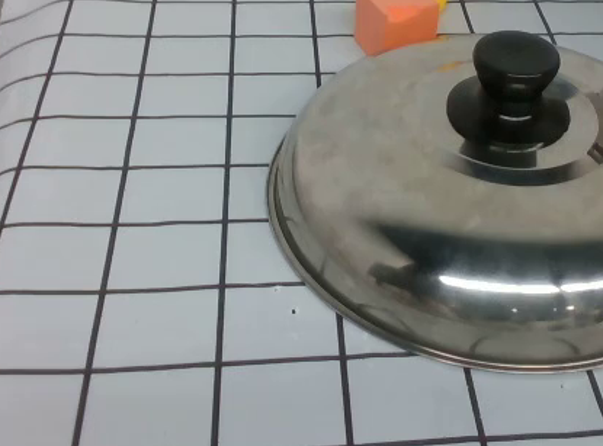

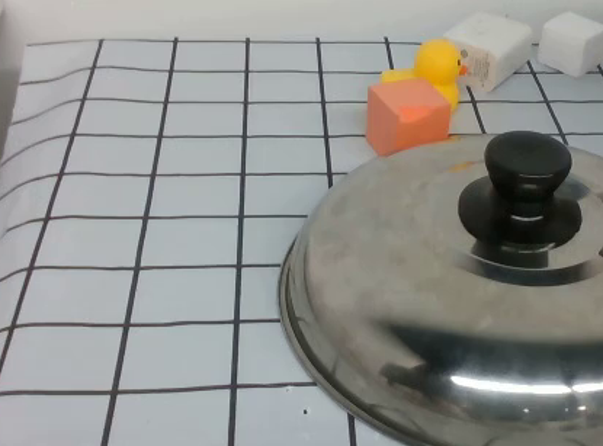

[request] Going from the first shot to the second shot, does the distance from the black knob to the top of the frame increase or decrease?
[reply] increase
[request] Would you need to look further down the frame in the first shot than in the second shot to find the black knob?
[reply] no
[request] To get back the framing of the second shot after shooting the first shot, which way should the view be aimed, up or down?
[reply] up
